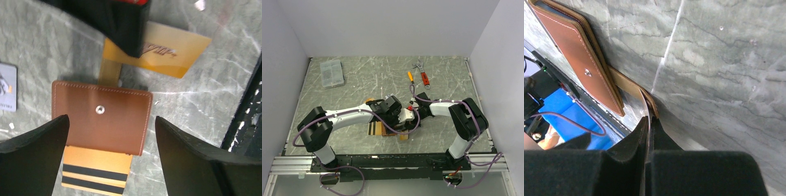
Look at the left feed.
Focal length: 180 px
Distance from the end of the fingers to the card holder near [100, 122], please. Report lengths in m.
0.045

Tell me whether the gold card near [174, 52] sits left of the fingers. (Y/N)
N

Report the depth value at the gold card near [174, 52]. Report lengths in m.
0.160

